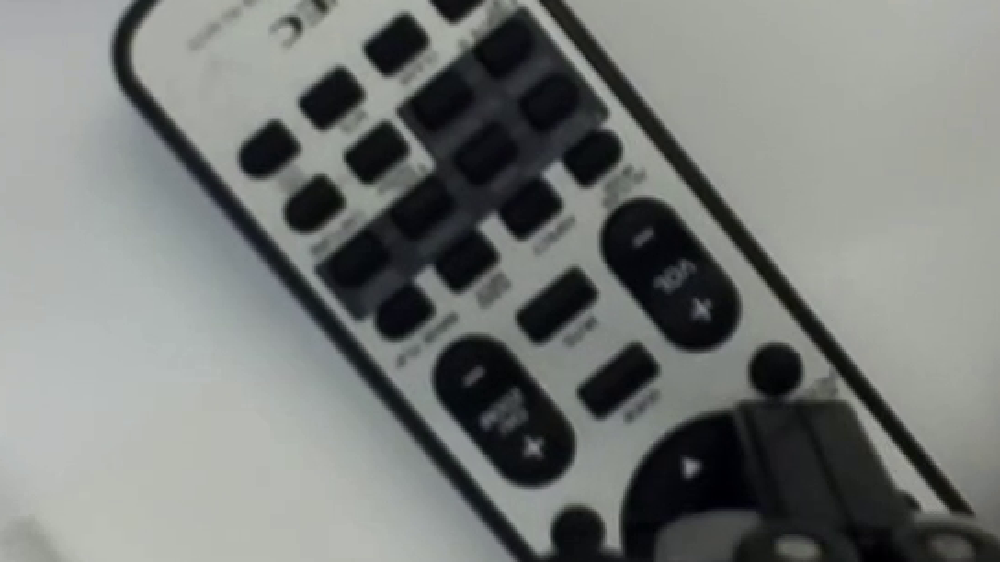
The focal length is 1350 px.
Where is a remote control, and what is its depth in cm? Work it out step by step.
Position in the image: (366, 74)
Opposite edges: (374, 385), (673, 143)
Size in the image = √((673 - 374)² + (385 - 143)²) = 385 px
True size ≈ 4.9 cm
Distance from the camera = focal length · true size / size in the image = 1350 · 4.9 / 385 = 17.2 cm
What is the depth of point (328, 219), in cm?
17.1
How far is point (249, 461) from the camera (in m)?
0.189
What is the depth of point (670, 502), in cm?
17.4
